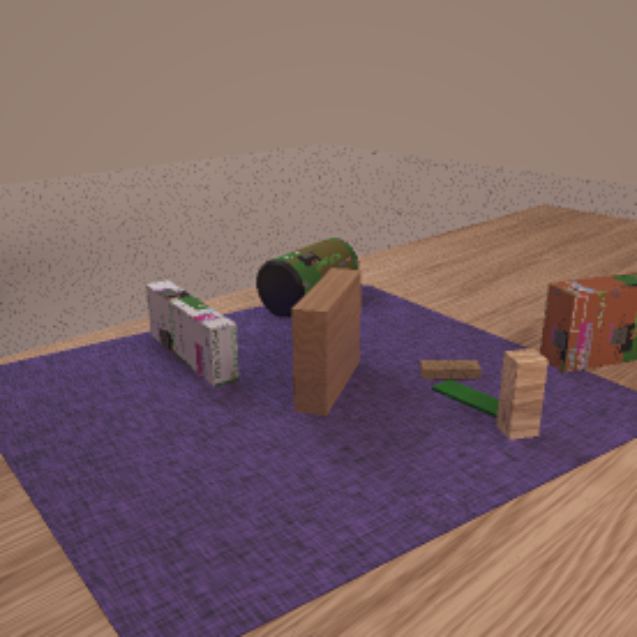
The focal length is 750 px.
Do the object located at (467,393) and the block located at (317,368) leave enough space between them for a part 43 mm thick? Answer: yes
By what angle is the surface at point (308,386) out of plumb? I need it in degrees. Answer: 0
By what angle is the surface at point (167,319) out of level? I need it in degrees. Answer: 90
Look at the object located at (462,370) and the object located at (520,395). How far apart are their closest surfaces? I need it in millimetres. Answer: 87
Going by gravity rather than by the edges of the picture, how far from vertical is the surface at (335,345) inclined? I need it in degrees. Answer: 0
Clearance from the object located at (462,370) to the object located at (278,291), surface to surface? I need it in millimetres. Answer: 169
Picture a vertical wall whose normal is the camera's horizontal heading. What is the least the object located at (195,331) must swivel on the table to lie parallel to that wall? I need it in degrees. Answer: 57
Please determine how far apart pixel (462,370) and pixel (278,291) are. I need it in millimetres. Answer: 241
